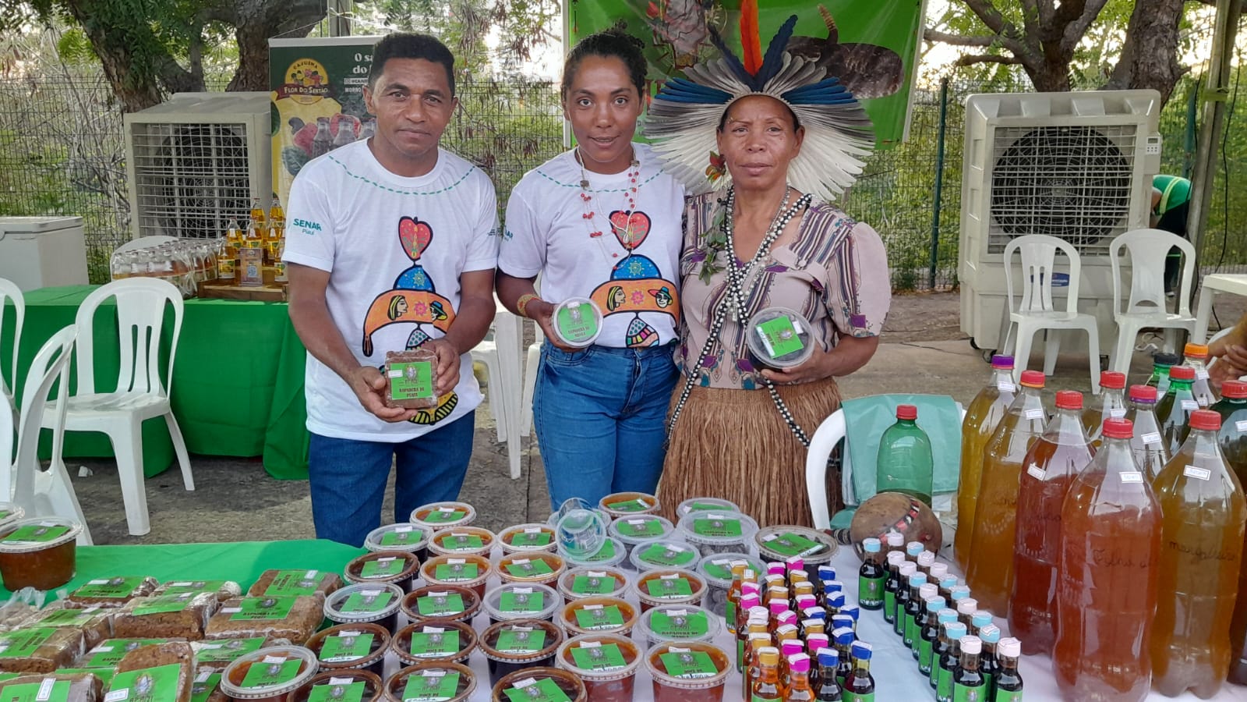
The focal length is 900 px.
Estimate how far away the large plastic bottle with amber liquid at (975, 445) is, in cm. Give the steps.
Edge pixels: (1013, 359), (955, 558)
True size ≈ 37.6 cm
Size in the image = √((1013 - 955)² + (558 - 359)²) = 207 px
Distance = focal length · true size / size in the image = 900 · 37.6 / 207 = 163.5 cm
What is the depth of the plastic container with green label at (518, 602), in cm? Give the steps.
Edge pixels: (483, 604), (562, 600)
True size ≈ 12.8 cm
Size in the image = √((562 - 483)² + (604 - 600)²) = 79 px
Distance = focal length · true size / size in the image = 900 · 12.8 / 79 = 145.8 cm
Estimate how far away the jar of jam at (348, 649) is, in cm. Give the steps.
Edge pixels: (306, 643), (386, 651)
True size ≈ 11.8 cm
Size in the image = √((386 - 306)² + (651 - 643)²) = 80 px
Distance = focal length · true size / size in the image = 900 · 11.8 / 80 = 132.8 cm
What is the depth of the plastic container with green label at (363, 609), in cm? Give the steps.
Edge pixels: (326, 598), (399, 610)
True size ≈ 12.0 cm
Size in the image = √((399 - 326)² + (610 - 598)²) = 74 px
Distance = focal length · true size / size in the image = 900 · 12.0 / 74 = 145.9 cm
